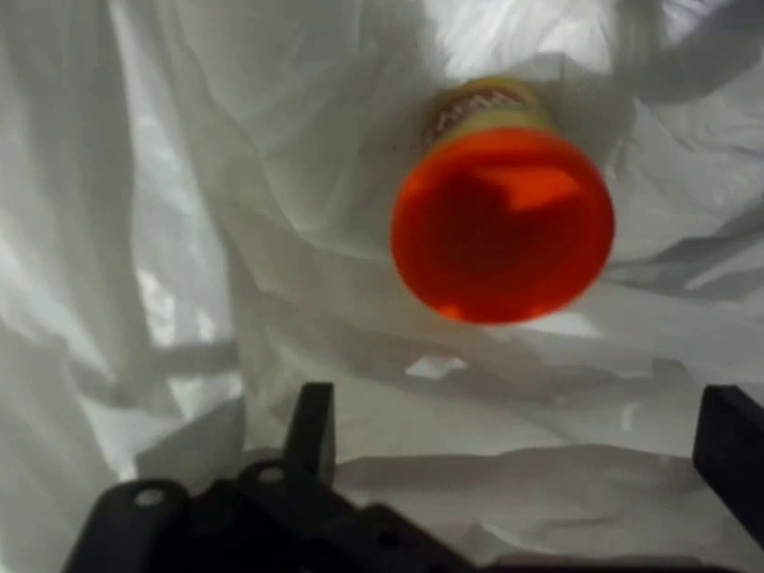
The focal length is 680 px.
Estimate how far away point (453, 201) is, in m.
0.152
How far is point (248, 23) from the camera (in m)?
0.171
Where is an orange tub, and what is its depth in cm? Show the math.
Pixel: (503, 237)
Edge pixels: (404, 285), (573, 145)
Size in pixels = √((573 - 404)² + (285 - 145)²) = 219 px
Real size ≈ 5.1 cm
Depth = focal length · real size / size in pixels = 680 · 5.1 / 219 = 15.8 cm
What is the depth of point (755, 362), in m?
0.221
